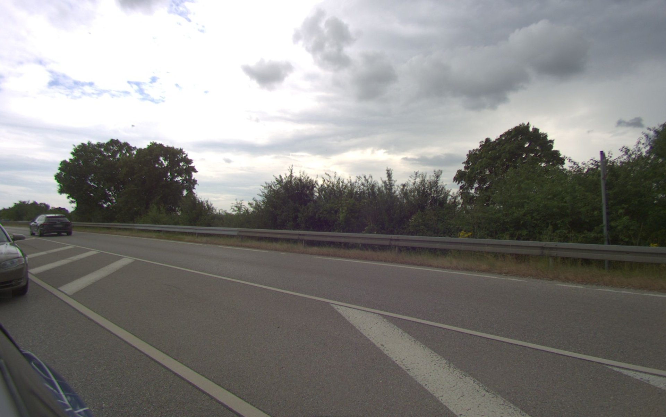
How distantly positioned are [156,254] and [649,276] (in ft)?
45.2

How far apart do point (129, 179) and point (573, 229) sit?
3618 centimetres

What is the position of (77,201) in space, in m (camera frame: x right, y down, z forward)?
(-26.83, -0.64, 37.11)

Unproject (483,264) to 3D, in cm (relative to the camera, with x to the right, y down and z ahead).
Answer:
(391, 142, 874)

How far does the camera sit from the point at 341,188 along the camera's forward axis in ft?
50.2

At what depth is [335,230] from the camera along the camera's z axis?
14413 millimetres

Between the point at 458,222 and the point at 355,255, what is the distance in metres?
3.26

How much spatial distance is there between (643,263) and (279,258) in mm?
8794

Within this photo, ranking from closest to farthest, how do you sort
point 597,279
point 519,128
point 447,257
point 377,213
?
point 597,279 → point 447,257 → point 377,213 → point 519,128

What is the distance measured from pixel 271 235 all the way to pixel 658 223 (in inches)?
461

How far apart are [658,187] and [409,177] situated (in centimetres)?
870

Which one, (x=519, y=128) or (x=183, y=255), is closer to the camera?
(x=183, y=255)

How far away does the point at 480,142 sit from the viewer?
30.6 metres

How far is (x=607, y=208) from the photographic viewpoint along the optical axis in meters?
7.65

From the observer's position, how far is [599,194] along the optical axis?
879cm

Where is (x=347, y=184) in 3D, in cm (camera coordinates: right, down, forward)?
(86, -98, 1531)

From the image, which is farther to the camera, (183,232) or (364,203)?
(183,232)

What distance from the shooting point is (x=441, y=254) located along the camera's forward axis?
34.6ft

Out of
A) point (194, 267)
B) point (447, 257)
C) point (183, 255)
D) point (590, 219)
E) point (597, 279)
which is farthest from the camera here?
point (183, 255)

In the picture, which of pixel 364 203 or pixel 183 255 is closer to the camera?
pixel 183 255

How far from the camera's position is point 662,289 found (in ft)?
20.1

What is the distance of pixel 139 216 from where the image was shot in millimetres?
34174

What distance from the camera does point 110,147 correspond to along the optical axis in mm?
38885
